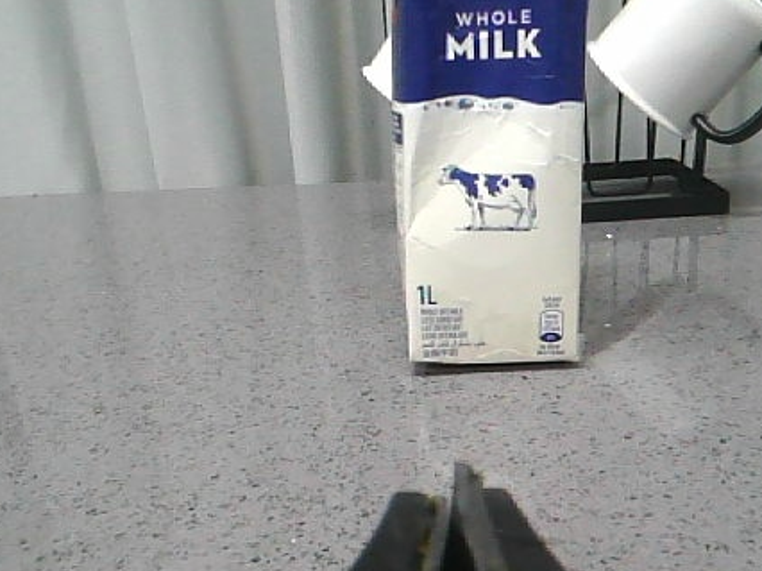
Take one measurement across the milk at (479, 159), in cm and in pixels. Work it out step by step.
Physical size ≈ 7.2 cm
Endpoints: (396, 159), (580, 159)
Size in the image = 580 − 396 = 184 px
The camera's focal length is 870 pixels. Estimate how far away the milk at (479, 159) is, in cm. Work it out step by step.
Distance from the camera = focal length × physical size / size in the image = 870 × 7.2 / 184 = 34.0 cm
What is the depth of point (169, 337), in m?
0.442
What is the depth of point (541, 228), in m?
0.354
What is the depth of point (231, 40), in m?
0.741
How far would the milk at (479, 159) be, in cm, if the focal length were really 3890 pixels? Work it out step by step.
Distance from the camera = focal length × physical size / size in the image = 3890 × 7.2 / 184 = 152.2 cm
